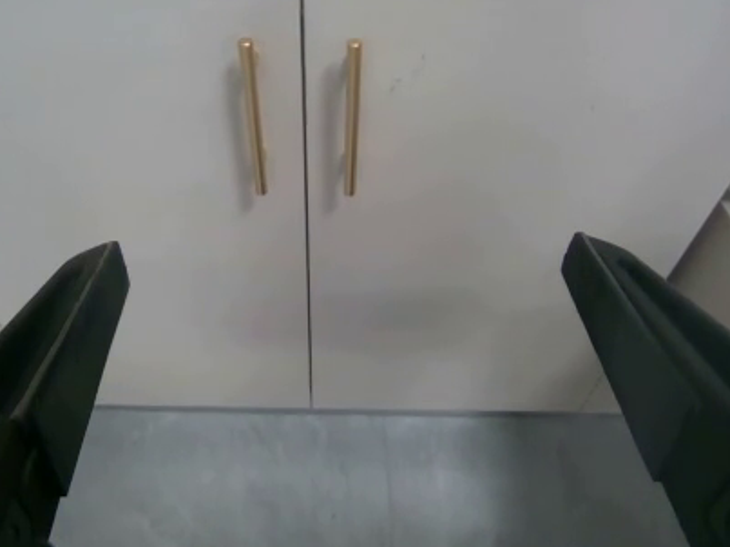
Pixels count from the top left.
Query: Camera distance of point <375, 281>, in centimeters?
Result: about 65.7 cm
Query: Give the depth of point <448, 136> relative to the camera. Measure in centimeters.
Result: about 51.9 cm
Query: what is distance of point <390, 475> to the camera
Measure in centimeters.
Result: about 89.8 cm
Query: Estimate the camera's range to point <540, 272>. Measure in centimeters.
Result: about 66.8 cm
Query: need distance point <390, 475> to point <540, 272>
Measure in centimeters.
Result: about 41.1 cm
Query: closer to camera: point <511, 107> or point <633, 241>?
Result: point <511, 107>
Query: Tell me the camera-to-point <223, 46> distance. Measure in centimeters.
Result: about 43.7 cm
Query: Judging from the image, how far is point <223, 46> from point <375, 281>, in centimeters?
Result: about 30.6 cm
